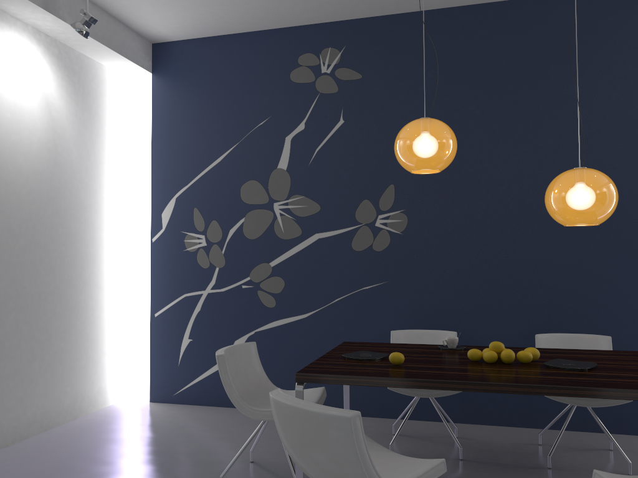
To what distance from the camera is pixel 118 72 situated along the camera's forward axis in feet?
17.7

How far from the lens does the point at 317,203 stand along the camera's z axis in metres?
4.94

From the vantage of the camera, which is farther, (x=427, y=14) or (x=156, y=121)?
(x=156, y=121)

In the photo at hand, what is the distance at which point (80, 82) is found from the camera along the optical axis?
192 inches

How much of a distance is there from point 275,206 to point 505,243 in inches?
79.4

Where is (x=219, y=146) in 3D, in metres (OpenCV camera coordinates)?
(-0.94, -0.87, 5.21)

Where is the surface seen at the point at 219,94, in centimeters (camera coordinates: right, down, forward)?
(-95, -137, 524)

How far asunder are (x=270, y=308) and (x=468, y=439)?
1987mm

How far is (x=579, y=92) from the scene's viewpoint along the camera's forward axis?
4411 mm

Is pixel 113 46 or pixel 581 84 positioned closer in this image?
pixel 581 84

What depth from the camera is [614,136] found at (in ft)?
14.2

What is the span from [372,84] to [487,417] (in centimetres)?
297

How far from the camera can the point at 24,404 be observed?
420cm

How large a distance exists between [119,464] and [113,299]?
195cm

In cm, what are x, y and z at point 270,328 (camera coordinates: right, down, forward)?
(-44, 81, 501)

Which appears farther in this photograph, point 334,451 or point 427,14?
point 427,14

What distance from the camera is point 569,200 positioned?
2.85m

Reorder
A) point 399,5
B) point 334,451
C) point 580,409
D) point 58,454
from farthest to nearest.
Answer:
point 399,5, point 580,409, point 58,454, point 334,451

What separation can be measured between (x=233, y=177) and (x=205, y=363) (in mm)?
1755

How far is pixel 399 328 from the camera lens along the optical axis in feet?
15.4

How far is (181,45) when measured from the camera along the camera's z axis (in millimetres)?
5359

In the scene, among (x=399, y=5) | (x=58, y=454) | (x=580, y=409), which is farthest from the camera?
(x=399, y=5)

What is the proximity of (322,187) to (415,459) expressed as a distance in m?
2.94
